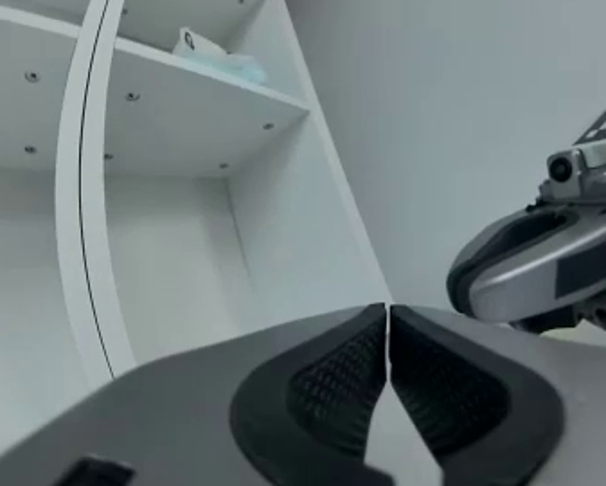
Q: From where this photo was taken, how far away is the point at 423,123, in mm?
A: Approximately 555 mm.
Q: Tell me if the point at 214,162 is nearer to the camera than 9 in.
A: No.
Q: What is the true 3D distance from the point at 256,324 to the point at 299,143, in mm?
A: Somewhere around 313 mm.
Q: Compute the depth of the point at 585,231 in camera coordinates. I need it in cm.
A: Estimated at 8.5 cm.
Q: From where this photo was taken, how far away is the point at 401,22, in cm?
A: It's about 53.5 cm away.
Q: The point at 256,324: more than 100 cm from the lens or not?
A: No.
